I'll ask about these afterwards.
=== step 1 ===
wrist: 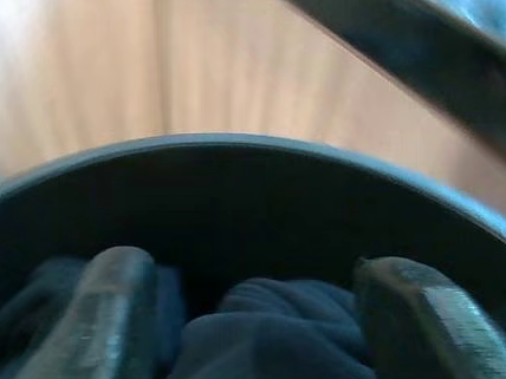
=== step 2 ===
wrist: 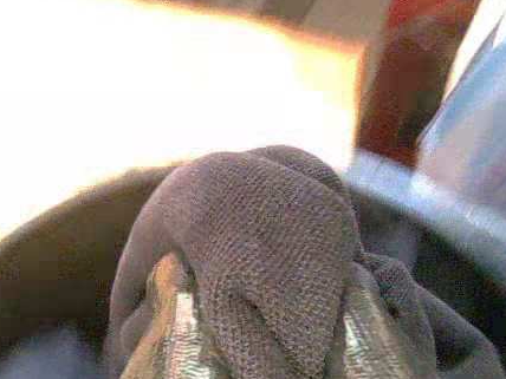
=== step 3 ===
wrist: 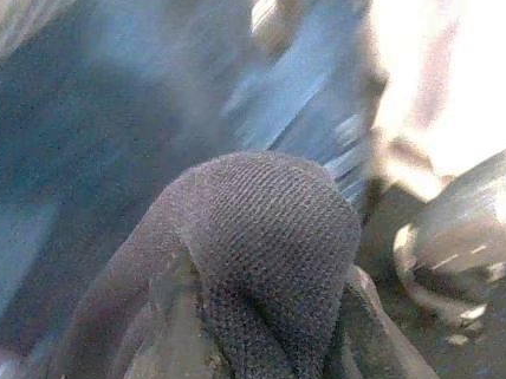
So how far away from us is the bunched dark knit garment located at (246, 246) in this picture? approx. 2.7 inches
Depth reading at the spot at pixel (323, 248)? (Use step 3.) approx. 2.8 inches
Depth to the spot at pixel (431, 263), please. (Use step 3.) approx. 21.2 inches
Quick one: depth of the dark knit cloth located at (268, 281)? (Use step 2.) approx. 2.8 inches
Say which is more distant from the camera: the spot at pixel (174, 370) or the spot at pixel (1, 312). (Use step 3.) the spot at pixel (1, 312)
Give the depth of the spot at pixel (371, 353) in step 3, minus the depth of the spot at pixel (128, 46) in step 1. -40.3 inches
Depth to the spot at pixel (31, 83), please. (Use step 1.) approx. 39.8 inches
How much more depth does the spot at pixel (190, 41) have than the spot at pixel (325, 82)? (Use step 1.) approx. 10.4 inches
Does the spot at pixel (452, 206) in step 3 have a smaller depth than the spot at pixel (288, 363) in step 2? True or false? false
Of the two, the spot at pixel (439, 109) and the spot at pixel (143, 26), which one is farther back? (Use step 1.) the spot at pixel (143, 26)
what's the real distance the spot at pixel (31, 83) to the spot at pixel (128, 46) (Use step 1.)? approx. 8.9 inches
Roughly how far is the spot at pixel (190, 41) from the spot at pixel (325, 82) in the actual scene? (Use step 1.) approx. 14.9 inches
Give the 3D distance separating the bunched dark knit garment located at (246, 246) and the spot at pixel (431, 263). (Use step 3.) approx. 20.2 inches
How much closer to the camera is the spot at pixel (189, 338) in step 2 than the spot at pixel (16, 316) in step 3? 8.6 inches
